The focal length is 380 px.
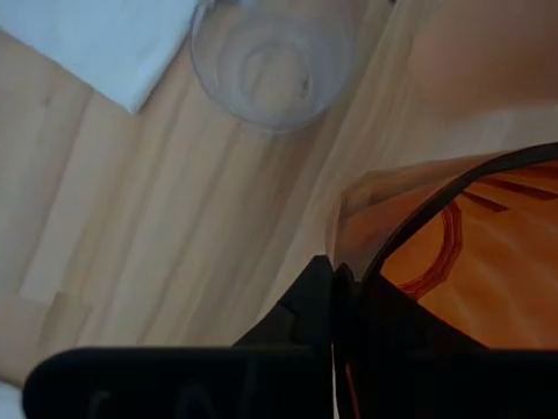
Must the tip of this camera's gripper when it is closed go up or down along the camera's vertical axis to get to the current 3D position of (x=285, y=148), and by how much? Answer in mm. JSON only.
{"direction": "up", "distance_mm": 61}

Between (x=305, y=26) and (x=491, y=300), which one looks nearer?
(x=491, y=300)

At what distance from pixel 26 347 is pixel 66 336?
28mm

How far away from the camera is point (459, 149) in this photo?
25.6 centimetres

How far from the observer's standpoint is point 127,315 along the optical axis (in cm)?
26.8

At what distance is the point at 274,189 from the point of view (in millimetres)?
259

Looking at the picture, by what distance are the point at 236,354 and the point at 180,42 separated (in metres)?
0.247

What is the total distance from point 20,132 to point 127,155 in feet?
0.224

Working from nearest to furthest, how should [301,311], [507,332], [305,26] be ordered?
[301,311], [507,332], [305,26]

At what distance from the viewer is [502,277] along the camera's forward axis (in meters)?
0.137

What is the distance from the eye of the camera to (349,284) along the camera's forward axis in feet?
0.286

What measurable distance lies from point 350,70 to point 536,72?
13.8 cm

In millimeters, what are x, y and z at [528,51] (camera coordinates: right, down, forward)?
(86, -55, 124)

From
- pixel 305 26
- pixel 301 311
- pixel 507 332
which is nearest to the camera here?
pixel 301 311

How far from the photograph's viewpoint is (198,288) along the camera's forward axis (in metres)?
0.266

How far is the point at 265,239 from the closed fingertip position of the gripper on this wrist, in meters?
0.157

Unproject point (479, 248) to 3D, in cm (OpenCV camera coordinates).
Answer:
(8.1, 1.6, 14.6)

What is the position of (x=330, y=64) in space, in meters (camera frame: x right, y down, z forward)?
(0.035, -0.096, 0.248)

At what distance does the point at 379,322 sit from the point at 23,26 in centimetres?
27.8

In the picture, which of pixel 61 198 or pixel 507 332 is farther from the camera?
pixel 61 198

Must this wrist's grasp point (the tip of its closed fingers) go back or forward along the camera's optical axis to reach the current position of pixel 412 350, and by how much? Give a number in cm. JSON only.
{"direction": "back", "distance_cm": 5.1}

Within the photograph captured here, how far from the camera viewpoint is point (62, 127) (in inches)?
9.99

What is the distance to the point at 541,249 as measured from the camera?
12.5 cm

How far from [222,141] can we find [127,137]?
0.062m

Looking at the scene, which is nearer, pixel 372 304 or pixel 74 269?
pixel 372 304

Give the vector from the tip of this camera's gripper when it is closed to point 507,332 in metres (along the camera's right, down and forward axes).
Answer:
(0.063, 0.024, 0.019)

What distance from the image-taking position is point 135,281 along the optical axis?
265 millimetres
